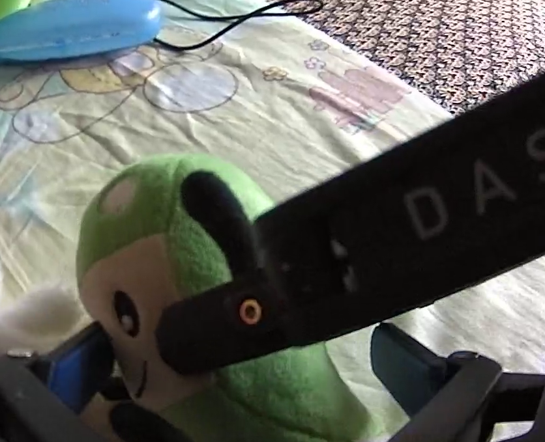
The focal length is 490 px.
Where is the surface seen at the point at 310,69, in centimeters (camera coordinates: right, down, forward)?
(2.9, -11.3, 35.0)

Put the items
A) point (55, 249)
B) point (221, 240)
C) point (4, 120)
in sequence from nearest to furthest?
point (221, 240), point (55, 249), point (4, 120)

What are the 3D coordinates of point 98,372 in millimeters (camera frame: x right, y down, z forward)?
(-47, 42, 122)

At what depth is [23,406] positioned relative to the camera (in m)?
0.072

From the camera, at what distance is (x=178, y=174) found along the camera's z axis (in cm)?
13.2

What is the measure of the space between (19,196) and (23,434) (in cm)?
21.1

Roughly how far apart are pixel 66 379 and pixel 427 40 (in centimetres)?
72.9

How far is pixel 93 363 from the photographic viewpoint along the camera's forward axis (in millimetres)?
120

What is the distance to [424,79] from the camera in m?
0.605

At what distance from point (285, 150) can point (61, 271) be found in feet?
0.477

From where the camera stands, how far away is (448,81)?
2.001 ft

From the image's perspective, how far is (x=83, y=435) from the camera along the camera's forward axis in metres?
0.068

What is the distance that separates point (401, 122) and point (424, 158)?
0.877ft

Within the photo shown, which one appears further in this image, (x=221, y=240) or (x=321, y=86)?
(x=321, y=86)

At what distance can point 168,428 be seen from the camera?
123 mm

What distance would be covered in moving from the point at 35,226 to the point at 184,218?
0.487 ft

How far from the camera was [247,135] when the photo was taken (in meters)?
0.293

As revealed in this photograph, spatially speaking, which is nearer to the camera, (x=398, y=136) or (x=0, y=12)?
(x=398, y=136)

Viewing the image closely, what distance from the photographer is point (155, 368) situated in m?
0.125

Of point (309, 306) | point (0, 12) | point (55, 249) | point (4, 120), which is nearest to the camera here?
point (309, 306)

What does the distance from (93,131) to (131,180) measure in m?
0.176

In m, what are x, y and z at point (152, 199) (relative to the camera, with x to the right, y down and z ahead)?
(-0.033, -0.006, 0.129)

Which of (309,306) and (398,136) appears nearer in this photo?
(309,306)
